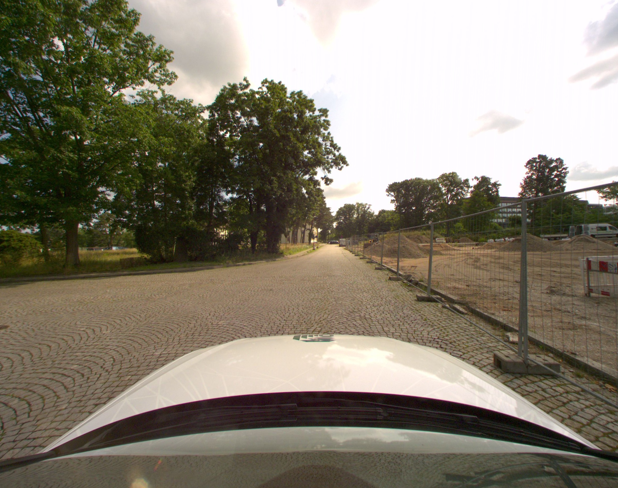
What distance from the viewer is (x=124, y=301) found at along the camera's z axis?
7.45 metres

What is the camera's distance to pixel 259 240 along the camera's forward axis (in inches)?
1226

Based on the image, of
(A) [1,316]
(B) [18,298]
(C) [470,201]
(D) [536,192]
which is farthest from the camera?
(C) [470,201]

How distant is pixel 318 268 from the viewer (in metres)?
14.1

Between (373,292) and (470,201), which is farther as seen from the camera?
(470,201)

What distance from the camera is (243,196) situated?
89.8 feet

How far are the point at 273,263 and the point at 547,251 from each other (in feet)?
88.3

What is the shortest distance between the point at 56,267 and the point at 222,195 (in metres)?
12.5

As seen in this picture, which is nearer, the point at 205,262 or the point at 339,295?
the point at 339,295

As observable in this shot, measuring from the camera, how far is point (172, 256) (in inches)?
857

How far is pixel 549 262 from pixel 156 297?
21.6m

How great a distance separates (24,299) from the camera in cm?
839

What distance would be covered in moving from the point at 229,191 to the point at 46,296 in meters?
17.6

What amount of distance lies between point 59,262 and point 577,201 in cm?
8944

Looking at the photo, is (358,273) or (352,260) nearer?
(358,273)

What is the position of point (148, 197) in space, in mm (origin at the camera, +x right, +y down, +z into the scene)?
(-13126, -3739, 20400)

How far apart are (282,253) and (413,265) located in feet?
50.2

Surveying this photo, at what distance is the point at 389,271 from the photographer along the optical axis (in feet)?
38.5

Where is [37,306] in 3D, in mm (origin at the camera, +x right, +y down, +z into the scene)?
(-7949, 1795, 7358)

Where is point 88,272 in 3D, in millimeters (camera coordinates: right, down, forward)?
(-13979, 1781, 15852)

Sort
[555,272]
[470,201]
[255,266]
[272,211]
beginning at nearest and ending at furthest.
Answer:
[555,272], [255,266], [272,211], [470,201]

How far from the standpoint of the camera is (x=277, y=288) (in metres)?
8.42

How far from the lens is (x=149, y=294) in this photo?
27.5 ft
